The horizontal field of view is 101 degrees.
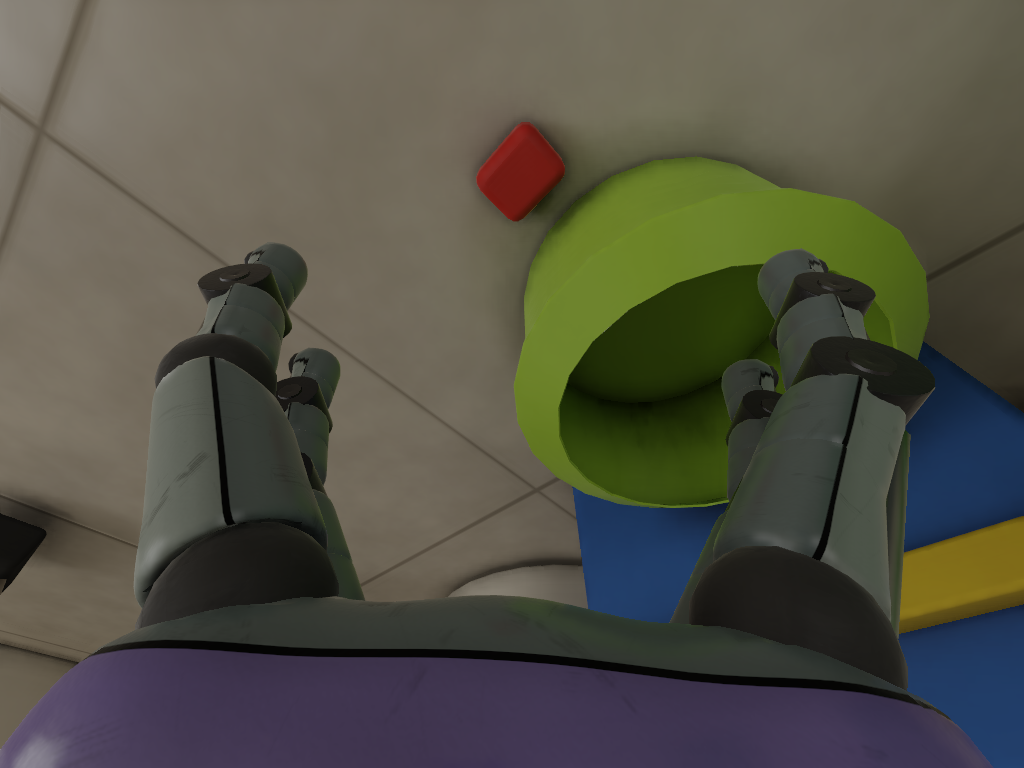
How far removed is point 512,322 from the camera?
43.0 centimetres

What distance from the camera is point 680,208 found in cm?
22.7

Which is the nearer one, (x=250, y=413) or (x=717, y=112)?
(x=250, y=413)

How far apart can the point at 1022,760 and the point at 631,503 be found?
23.3 centimetres

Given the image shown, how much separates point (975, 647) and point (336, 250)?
0.528 metres

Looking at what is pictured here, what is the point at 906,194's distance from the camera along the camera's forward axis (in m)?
0.351

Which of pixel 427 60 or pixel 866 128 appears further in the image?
pixel 866 128

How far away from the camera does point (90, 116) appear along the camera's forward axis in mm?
321

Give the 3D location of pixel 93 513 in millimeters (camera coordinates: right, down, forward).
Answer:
(-644, 199, 645)

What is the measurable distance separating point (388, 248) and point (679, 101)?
0.861 feet

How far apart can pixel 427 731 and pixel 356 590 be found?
0.064m

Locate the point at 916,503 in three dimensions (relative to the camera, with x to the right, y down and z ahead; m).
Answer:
(0.287, 0.085, 0.297)

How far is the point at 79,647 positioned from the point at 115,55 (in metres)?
1.312

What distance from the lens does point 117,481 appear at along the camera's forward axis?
0.596 m

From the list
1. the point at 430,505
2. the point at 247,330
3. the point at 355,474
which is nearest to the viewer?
the point at 247,330

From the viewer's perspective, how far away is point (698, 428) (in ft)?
1.438

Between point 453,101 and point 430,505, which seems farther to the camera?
point 430,505

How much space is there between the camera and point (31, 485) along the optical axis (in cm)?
60.3

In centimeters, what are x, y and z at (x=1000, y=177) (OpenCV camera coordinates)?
(39.9, -16.9, 34.2)

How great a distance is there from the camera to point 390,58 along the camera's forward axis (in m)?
0.297

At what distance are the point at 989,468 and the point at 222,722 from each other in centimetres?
42.6

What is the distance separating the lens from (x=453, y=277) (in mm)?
400

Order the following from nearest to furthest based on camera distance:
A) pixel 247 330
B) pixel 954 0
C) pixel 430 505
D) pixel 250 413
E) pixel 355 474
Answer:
1. pixel 250 413
2. pixel 247 330
3. pixel 954 0
4. pixel 355 474
5. pixel 430 505
